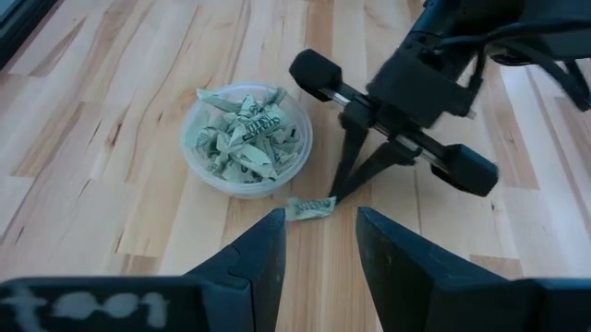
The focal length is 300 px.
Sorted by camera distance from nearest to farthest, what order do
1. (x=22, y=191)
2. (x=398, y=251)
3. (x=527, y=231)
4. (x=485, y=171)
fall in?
1. (x=398, y=251)
2. (x=485, y=171)
3. (x=22, y=191)
4. (x=527, y=231)

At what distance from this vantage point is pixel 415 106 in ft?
0.647

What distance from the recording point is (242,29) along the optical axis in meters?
0.385

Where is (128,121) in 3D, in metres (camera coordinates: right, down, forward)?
(-0.172, -0.049, 0.303)

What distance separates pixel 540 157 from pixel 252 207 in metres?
0.316

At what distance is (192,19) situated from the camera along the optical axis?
38.6 centimetres

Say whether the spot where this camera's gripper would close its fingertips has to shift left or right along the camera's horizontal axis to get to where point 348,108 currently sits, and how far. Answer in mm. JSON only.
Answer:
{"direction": "right", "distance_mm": 31}

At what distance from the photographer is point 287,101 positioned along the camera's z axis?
27.5 cm

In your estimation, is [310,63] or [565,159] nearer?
[310,63]

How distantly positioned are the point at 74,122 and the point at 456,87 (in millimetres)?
342

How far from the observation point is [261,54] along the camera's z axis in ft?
1.199

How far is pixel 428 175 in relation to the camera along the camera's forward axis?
0.991 ft

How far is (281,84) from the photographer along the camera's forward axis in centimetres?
34.5

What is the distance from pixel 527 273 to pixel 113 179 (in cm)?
38.1

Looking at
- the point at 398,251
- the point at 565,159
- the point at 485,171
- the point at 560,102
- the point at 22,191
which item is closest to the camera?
the point at 398,251

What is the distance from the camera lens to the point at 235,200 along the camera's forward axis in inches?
10.69

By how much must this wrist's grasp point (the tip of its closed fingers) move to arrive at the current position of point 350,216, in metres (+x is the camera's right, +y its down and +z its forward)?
(0.038, 0.024, 0.164)

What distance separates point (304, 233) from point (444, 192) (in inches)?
5.79

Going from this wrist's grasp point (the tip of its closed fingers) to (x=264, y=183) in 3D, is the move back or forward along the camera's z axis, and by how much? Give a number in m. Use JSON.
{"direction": "forward", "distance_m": 0.117}

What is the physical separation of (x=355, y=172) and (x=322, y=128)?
8.0 centimetres

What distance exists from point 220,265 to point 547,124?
43.0cm

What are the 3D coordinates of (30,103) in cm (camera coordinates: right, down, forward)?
(-27.4, -6.7, 30.3)

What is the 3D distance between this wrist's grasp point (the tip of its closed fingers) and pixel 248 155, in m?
0.140

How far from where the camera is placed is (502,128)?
341 mm

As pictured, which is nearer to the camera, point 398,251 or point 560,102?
point 398,251

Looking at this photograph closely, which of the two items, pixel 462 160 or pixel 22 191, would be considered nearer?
pixel 462 160

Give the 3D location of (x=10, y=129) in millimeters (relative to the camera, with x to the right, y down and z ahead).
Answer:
(-278, -39, 286)
